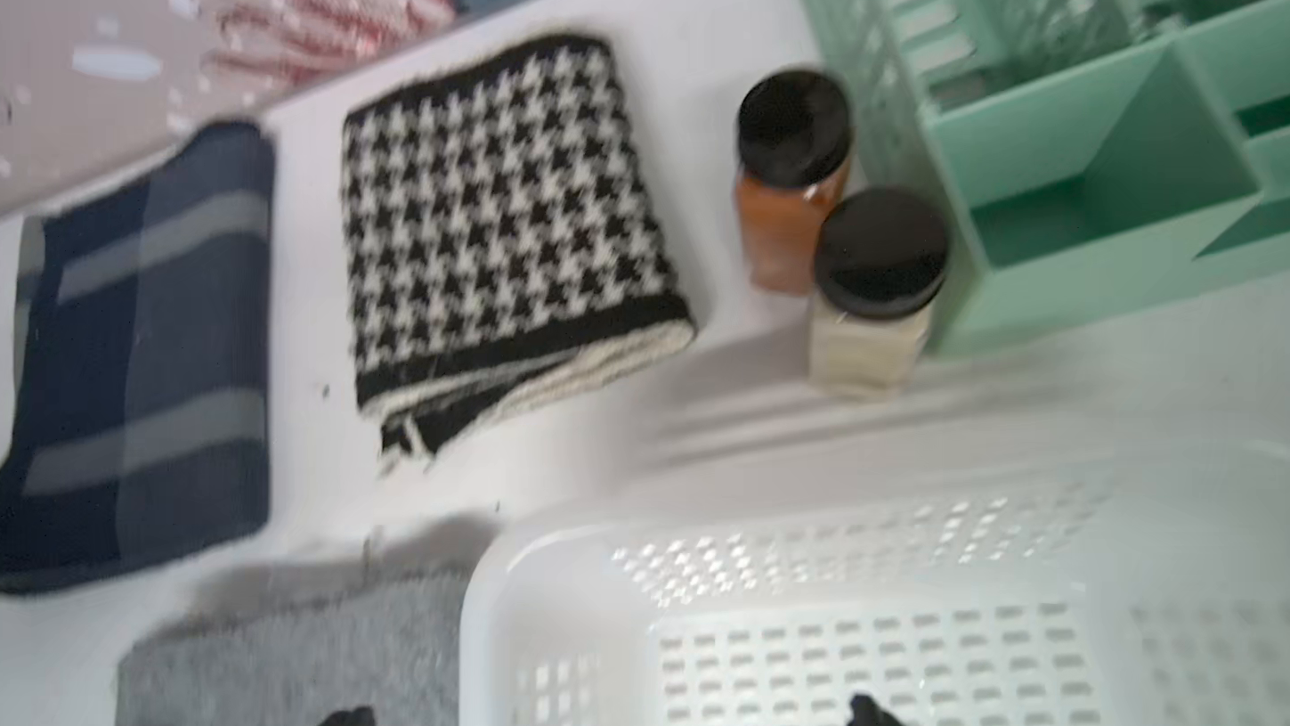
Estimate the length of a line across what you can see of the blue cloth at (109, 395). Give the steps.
Physical size ~ 28.7 cm
Edge pixels: (107, 576), (113, 192)
Size in the image = sqrt((113 - 107)**2 + (576 - 192)**2) = 384 px
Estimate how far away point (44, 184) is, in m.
0.583
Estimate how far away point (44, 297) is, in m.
0.468
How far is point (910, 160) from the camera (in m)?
0.242
